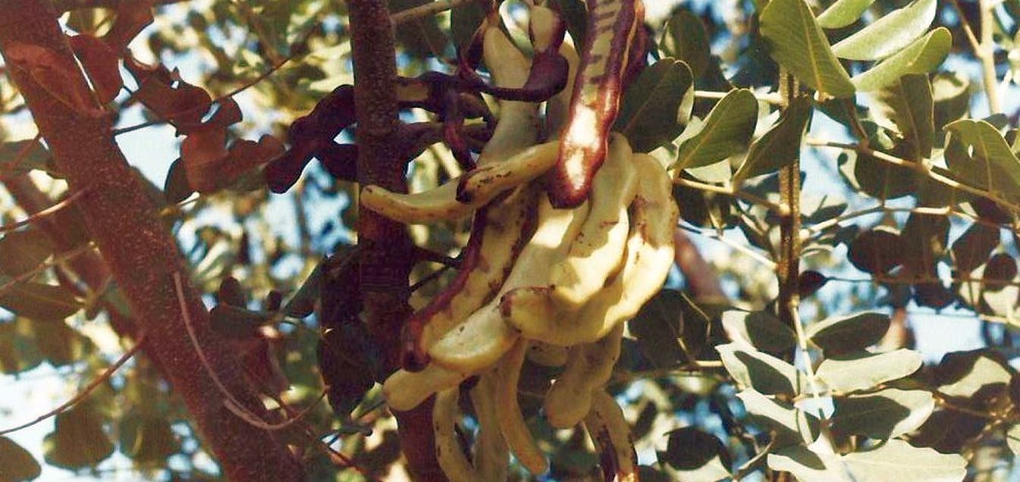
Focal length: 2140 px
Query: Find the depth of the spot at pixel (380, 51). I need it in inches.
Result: The distance between the lens and the spot at pixel (380, 51) is 34.6 inches.
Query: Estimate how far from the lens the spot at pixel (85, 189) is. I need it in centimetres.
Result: In this image, the depth of the spot at pixel (85, 189) is roughly 94.6 centimetres.
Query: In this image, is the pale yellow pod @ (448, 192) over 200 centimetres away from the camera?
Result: No
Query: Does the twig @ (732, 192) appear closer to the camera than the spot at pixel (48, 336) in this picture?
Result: Yes
